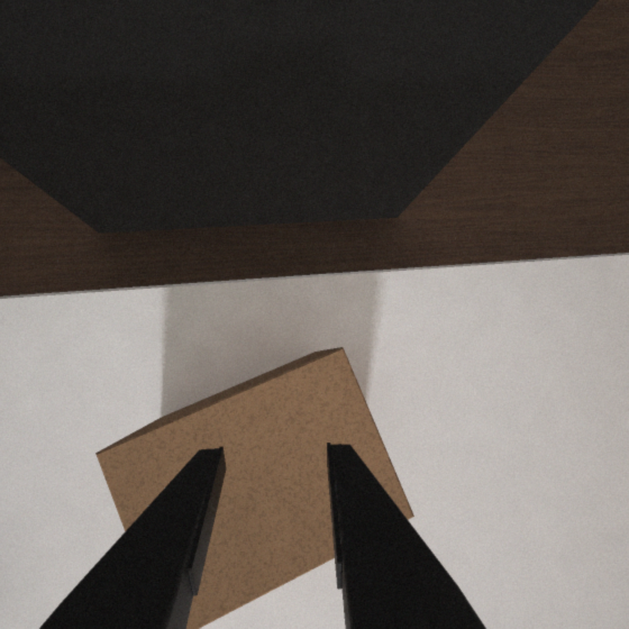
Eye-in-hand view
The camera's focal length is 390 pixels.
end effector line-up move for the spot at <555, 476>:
right by 18.0 centimeters, down by 12.4 centimeters
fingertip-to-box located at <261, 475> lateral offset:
left by 0.9 centimeters
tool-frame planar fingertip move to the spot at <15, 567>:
left by 15.7 centimeters, down by 13.6 centimeters
